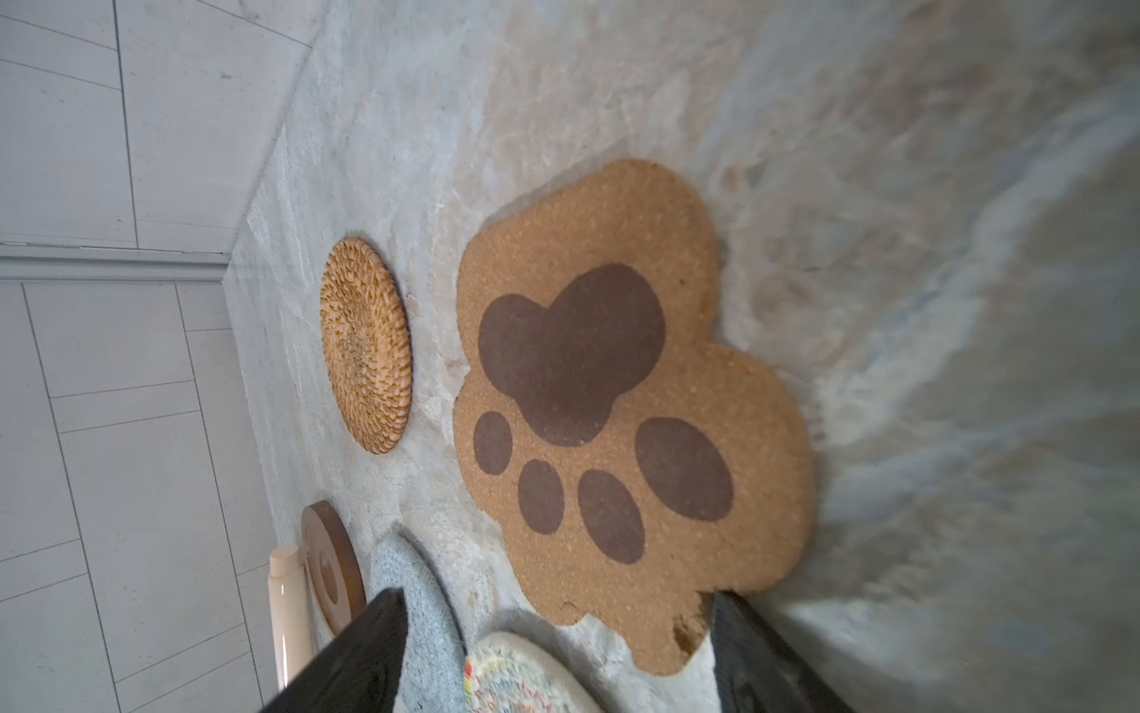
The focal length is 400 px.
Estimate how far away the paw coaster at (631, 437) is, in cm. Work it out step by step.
Actual span: about 10.4 cm
Edges: (524, 211), (702, 599)
Span in pixels = sqrt((702 - 524)^2 + (599 - 211)^2) = 427 px
Distance from the camera = focal length * actual span / span in pixels = 400 * 10.4 / 427 = 9.7 cm
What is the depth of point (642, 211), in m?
0.09
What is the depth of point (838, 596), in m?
0.08
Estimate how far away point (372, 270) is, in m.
0.19
